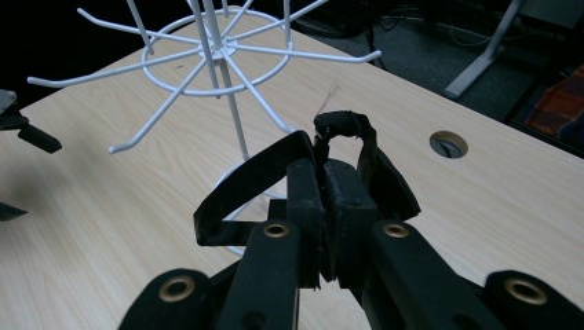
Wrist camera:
Tell me whether point (26,299) is closer to the camera than point (460,139). -> Yes.
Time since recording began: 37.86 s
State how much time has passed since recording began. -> 37.86 s
Let me know the depth of point (332,25). -> 1.760 m.
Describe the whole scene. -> A dark gripper with brass-coloured rings at its joints reaches over a light wood-effect table, with a looped black item between its jaws. A white wire stand with arms spreading outward is on the table beyond it. Dark carpet and a pale furniture leg are visible past the table's edge.
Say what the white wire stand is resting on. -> the light wooden table
What's the depth to the point located at (345,127)? -> 0.127 m.
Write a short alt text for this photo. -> A dark gripper holds a looped black item over a pale wooden table, near a white wire rack.
